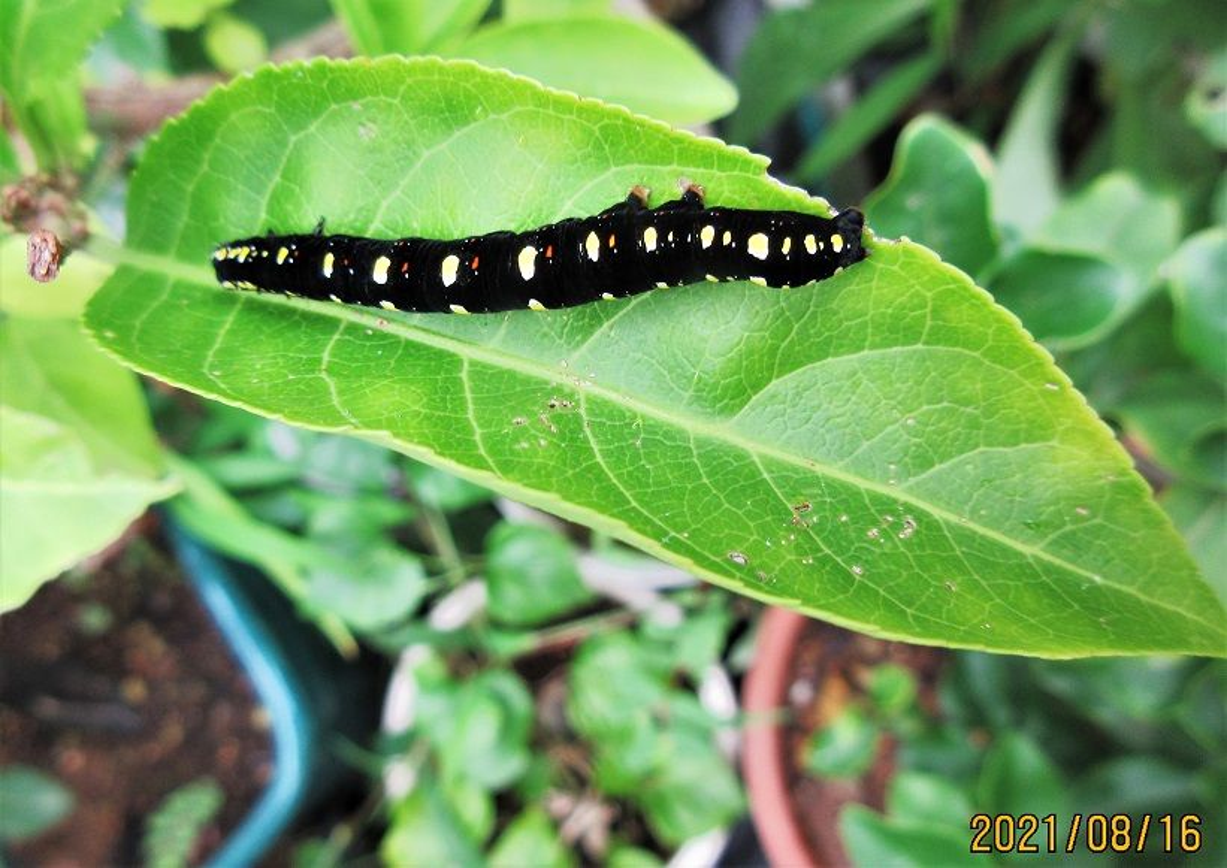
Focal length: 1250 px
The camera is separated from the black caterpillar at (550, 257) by 9.4 cm.
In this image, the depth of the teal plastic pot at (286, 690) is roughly 16.5 cm.
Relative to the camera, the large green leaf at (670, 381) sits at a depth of 8.7 cm.
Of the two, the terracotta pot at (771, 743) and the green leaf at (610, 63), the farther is the terracotta pot.
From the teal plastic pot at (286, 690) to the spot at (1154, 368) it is 11.5 cm.
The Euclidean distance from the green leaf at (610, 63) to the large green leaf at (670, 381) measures 4.2 cm.
